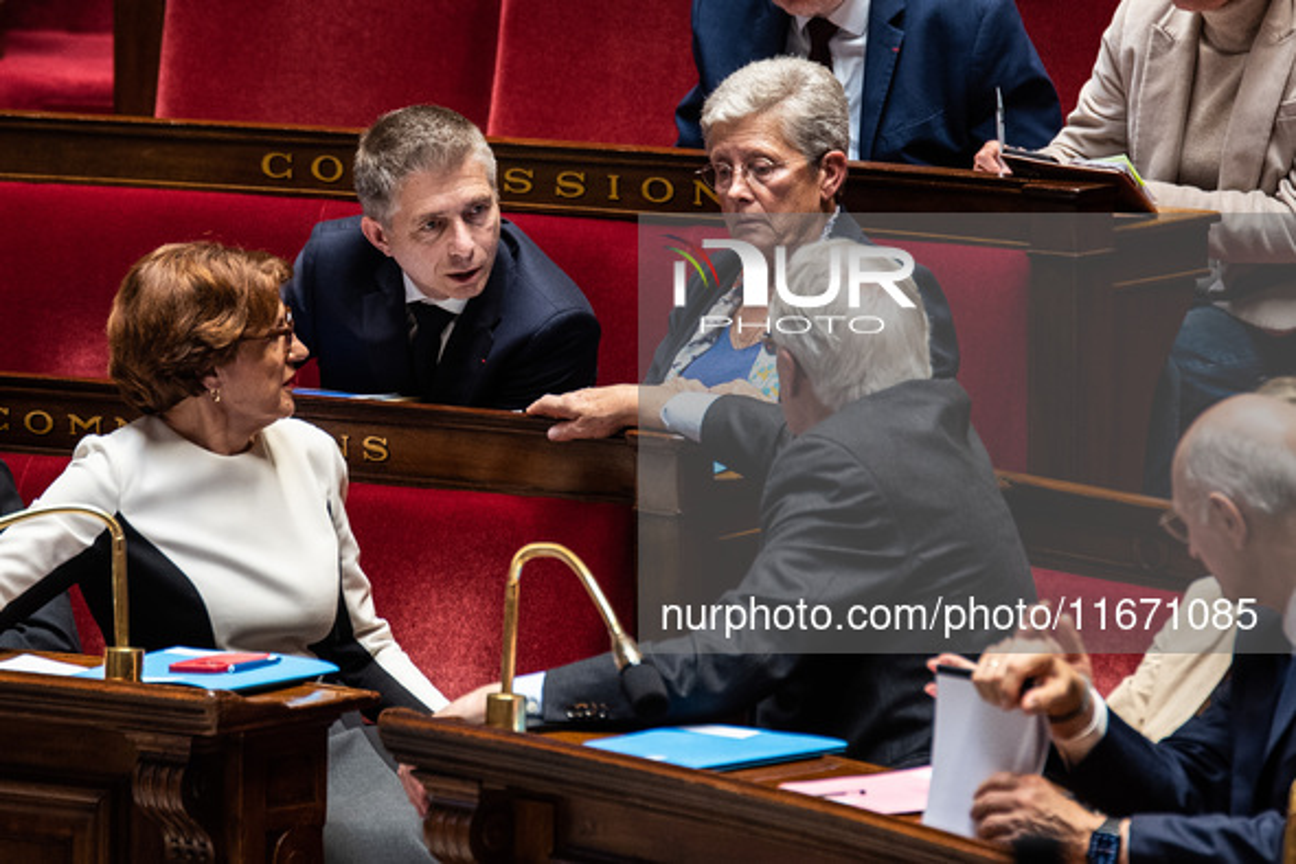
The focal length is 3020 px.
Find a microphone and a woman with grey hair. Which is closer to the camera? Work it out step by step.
Microphone: at (621, 648), depth ~ 316.3 cm
Woman with grey hair: at (759, 211), depth ~ 414.2 cm
Comparison: 316.3 < 414.2
Answer: microphone
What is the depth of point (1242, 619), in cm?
292.7
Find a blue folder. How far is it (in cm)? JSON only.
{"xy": [226, 678], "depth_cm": 345.7}
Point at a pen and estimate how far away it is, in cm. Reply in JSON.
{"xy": [1001, 126], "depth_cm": 438.7}
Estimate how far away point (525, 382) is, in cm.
431.2
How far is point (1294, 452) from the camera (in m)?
2.824
